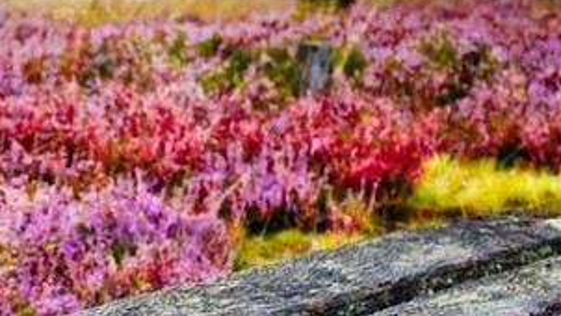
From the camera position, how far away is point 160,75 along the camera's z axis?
7.71 m

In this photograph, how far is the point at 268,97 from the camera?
7535 mm

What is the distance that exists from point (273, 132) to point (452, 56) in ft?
10.2

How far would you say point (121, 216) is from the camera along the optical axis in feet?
14.7

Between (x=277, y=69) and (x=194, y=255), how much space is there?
14.3 feet

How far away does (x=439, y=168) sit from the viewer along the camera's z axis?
21.1ft

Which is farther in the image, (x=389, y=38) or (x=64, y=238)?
(x=389, y=38)

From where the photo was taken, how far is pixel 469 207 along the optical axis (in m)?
6.03

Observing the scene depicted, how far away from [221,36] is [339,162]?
3.79 m

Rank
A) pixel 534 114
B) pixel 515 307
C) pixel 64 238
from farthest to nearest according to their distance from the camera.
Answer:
pixel 534 114
pixel 64 238
pixel 515 307

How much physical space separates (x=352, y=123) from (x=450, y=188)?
0.91 metres

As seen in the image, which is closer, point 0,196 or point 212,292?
point 212,292

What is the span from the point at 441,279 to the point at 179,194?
7.67 feet

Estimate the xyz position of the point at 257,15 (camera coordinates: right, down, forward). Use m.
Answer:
(-0.22, -1.35, 11.30)

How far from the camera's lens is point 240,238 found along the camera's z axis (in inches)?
200

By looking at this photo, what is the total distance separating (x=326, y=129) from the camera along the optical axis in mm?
6425

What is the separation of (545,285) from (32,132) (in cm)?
351

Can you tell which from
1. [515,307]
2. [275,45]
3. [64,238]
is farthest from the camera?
[275,45]

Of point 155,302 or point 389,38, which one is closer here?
point 155,302

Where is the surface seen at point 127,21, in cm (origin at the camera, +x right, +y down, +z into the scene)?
(-141, -126, 1079)

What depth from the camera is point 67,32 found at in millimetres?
9239

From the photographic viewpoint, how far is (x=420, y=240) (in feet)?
10.1

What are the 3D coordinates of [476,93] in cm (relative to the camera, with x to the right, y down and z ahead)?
(127, -42, 785)
